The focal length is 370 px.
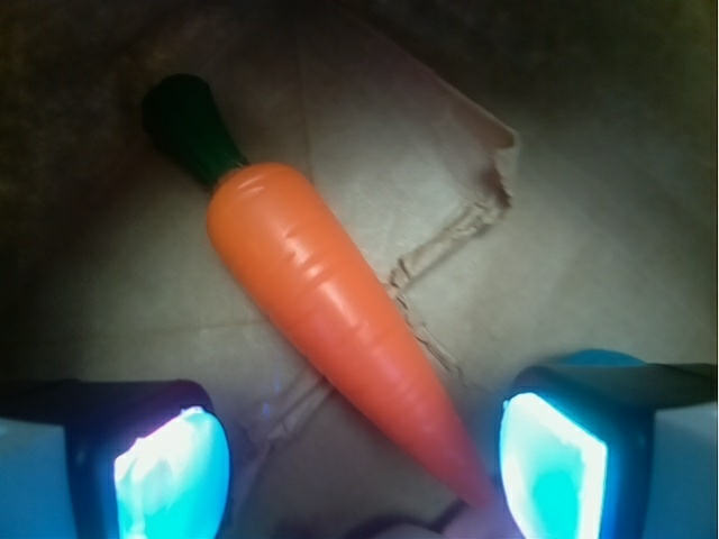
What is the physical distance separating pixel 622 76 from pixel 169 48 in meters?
0.128

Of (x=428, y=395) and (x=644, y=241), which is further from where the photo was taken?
(x=644, y=241)

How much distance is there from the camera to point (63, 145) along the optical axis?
0.096 metres

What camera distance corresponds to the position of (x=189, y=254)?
104 mm

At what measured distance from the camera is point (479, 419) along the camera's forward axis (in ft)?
0.351

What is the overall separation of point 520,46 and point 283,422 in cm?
12.5

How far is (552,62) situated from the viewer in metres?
0.100

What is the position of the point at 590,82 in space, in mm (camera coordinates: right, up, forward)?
(70, 54, 98)

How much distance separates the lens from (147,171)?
0.344 feet

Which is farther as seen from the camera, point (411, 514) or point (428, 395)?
point (411, 514)

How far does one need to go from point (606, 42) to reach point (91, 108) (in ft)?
0.461

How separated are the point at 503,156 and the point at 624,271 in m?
0.058

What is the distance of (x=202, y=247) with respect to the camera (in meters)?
0.105

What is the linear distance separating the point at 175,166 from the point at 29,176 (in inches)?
1.55

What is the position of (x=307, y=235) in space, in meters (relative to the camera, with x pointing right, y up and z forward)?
(-0.008, 0.009, 0.083)

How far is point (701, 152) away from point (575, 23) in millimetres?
51

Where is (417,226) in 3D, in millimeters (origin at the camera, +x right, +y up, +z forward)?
(22, 14, 107)

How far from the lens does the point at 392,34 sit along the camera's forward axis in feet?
0.353

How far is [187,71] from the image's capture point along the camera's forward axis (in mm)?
106

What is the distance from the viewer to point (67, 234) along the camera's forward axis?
0.102 meters

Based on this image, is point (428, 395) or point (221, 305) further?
point (221, 305)
